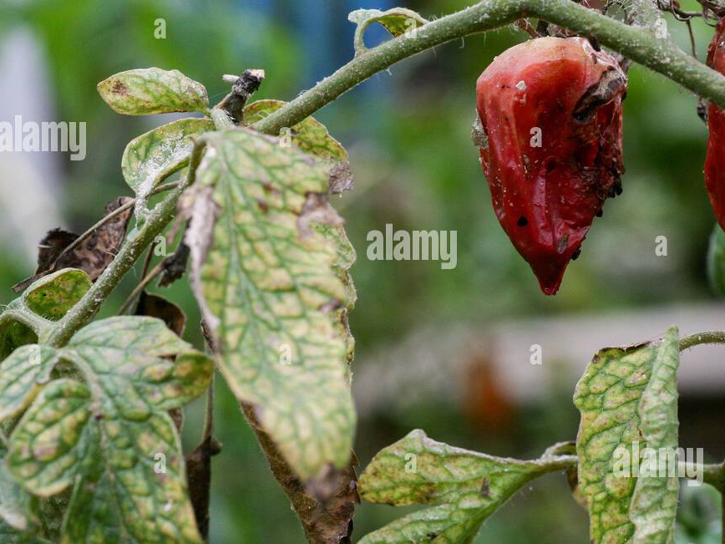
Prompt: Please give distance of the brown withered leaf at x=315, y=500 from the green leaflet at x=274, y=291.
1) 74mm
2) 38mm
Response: 1) 74mm

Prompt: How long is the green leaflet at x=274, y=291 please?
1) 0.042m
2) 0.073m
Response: 2) 0.073m

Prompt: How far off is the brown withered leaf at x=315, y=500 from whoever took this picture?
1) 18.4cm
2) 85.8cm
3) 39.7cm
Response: 3) 39.7cm

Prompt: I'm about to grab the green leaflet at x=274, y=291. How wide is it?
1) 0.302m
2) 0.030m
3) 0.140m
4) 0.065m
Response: 2) 0.030m

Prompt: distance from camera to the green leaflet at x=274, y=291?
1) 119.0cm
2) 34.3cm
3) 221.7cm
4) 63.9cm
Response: 2) 34.3cm

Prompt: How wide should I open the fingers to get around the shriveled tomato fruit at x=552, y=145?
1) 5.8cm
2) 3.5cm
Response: 2) 3.5cm

